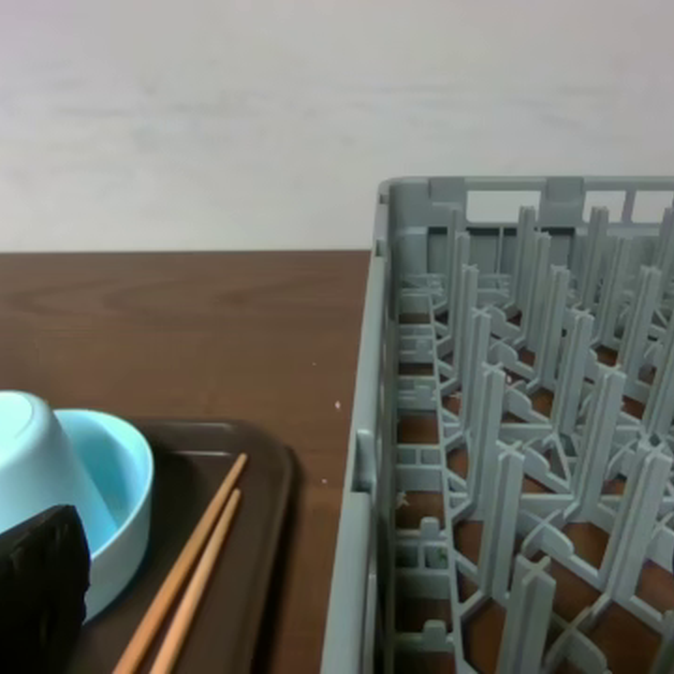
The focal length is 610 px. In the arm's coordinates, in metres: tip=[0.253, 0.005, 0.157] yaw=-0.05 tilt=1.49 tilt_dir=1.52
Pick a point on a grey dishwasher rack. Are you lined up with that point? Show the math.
Grey dishwasher rack: at (673, 412)
Where the gripper would land if it went straight down: below the picture
Gap right in the picture ≈ 0.164 m
Gap up in the picture ≈ 0.207 m
Picture right, in the arm's axes = (cos(yaw), sin(yaw)) = (cos(-0.05), sin(-0.05)) = (0.999, -0.050)
Picture up, in the arm's axes = (-sin(yaw), cos(yaw)) = (0.050, 0.999)
Move = gap right × picture right + gap up × picture up = 0.164 × (0.999, -0.050) + 0.207 × (0.050, 0.999) = (0.174, 0.199) m
Target = tip + move = (0.253, 0.005) + (0.174, 0.199) = (0.427, 0.204) m
Distance to move = √(0.174² + 0.199²) = 0.264 m
Lined up (within 0.02 m)? 0.264 ≥ 0.02, so no
